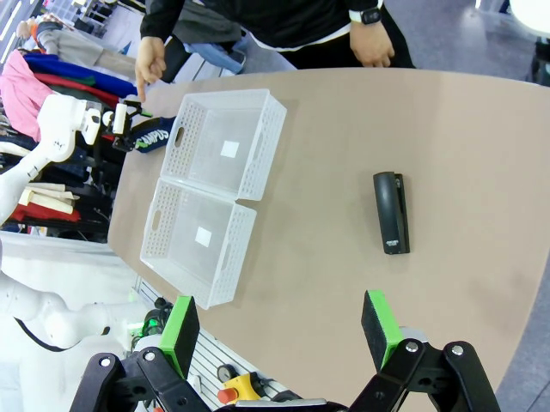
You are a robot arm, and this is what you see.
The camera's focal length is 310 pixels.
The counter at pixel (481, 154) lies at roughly 373 millimetres from the camera.
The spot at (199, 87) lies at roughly 814 millimetres from the camera.
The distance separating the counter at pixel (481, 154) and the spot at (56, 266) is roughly 2192 millimetres.
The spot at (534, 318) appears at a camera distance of 869 millimetres.
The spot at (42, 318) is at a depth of 747 millimetres.
